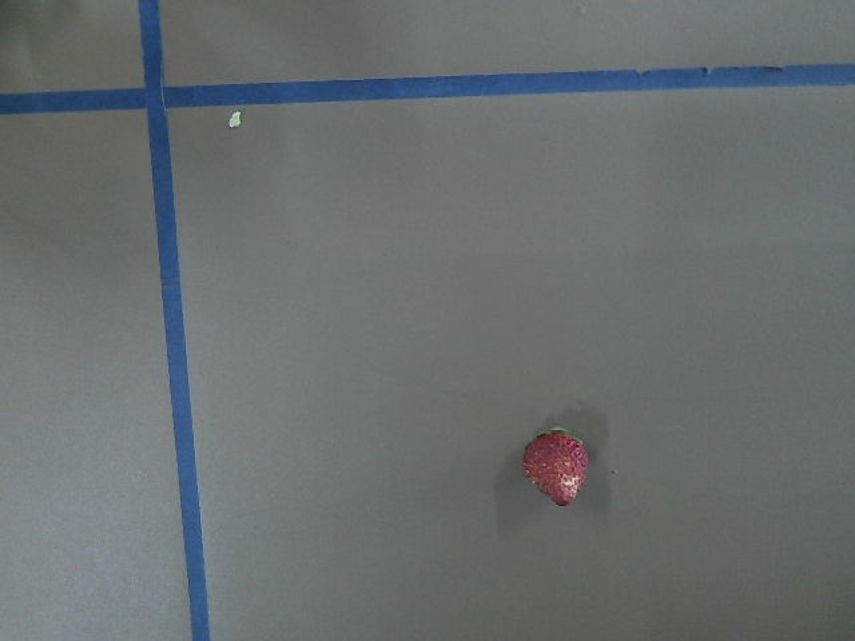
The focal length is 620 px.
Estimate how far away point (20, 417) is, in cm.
32.4
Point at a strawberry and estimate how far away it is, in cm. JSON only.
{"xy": [556, 457], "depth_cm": 29.5}
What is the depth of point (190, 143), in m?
0.304
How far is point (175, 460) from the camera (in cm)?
32.6
